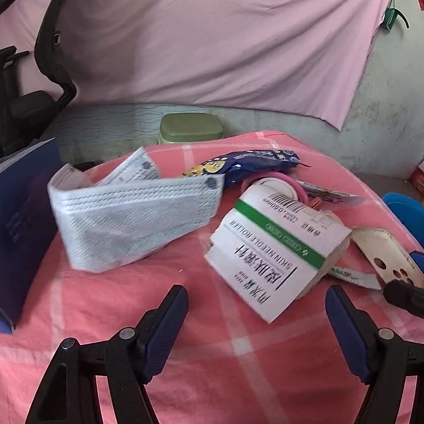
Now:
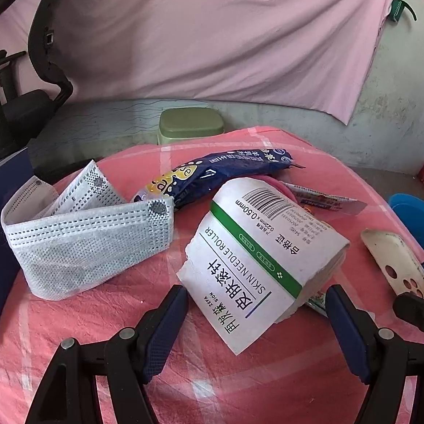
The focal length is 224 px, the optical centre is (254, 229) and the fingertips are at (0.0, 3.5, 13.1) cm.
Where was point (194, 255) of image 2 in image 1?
[220, 242]
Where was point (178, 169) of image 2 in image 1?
[206, 163]
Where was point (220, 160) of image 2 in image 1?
[243, 157]
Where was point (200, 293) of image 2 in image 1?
[230, 272]
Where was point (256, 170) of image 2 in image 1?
[271, 167]
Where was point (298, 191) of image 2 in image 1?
[306, 187]
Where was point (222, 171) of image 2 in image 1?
[245, 167]
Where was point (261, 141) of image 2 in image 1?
[270, 143]
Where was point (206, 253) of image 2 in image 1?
[232, 240]
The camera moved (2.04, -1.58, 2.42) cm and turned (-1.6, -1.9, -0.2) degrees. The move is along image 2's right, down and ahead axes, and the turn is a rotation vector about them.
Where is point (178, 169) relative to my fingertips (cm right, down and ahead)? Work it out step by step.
Match in image 1: (206, 163)
Lens distortion: too large to triangulate
Depth by eye ≈ 14.7 cm
Right of the camera ≈ -5.4 cm
Down from the camera ≈ -4.3 cm
From the fingertips = (right, down, depth) - fingertips = (-5.4, -4.3, 14.7) - (0.0, 3.5, 13.1) = (-5.4, -7.8, 1.6) cm
Between the fingers? no
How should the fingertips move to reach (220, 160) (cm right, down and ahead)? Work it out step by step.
Match in image 1: (243, 157)
Lens distortion: small
Corrected for the turn = (243, 157) rotated by (1.6, 1.9, 0.2) degrees = (251, 150)
Parallax in x = 251 - 220 = 31 px
Pixels from centre = 251 - 254 = -3 px
Depth = (focal length × move right - pixels from centre × move ahead) / parallax = (224 × 2.04 - (-3) × 2.42) / 31 = (456.96 - (-7.26)) / 31 = 464.22 / 31 = 15.0 cm
Right of the camera ≈ -2.4 cm
Down from the camera ≈ -4.9 cm
From the fingertips = (right, down, depth) - fingertips = (-2.4, -4.9, 15.0) - (0.0, 3.5, 13.1) = (-2.4, -8.4, 1.9) cm
Between the fingers? no
